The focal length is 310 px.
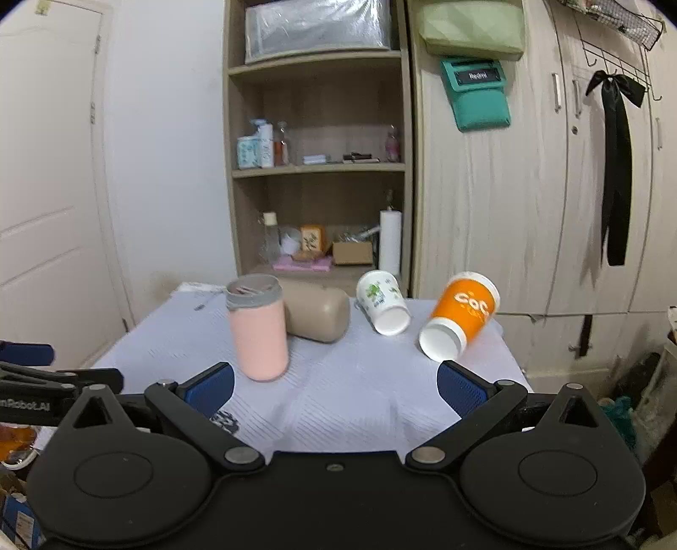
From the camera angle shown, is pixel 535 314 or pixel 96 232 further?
pixel 96 232

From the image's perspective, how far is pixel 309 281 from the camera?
88.1 centimetres

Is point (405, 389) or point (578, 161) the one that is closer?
point (405, 389)

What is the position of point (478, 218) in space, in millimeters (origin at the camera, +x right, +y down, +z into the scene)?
(344, -181, 679)

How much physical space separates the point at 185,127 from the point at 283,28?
27.69 inches

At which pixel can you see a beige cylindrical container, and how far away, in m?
[317,311], 0.410 m

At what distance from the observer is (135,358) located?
1.255ft

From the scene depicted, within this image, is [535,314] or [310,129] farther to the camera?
[310,129]

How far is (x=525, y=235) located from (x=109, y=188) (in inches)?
67.19

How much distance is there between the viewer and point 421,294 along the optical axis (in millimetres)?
782

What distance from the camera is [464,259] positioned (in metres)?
0.72

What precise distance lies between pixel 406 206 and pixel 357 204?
31.2 cm

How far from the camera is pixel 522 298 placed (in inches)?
28.96

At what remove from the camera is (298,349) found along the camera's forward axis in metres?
0.42

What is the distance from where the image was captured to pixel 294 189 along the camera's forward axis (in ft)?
3.46

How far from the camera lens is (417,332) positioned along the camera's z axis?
452mm

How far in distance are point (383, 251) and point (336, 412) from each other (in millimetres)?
637

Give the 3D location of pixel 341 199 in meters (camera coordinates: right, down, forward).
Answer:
(0.028, -0.326, 1.046)
